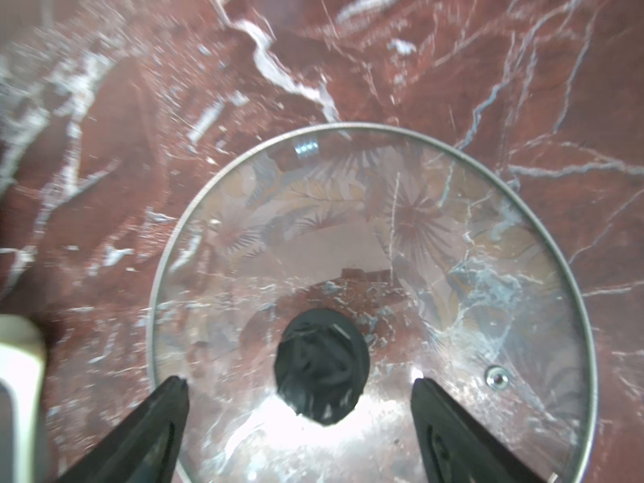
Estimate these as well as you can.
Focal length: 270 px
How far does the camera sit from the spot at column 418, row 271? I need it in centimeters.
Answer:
15.8 centimeters
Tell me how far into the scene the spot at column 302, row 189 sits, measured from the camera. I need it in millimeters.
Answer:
170 millimeters
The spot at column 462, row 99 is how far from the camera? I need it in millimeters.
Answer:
160 millimeters
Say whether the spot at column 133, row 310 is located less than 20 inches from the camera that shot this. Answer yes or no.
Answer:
yes
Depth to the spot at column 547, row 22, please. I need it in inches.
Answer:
6.1 inches
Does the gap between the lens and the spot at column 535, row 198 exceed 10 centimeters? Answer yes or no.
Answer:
yes
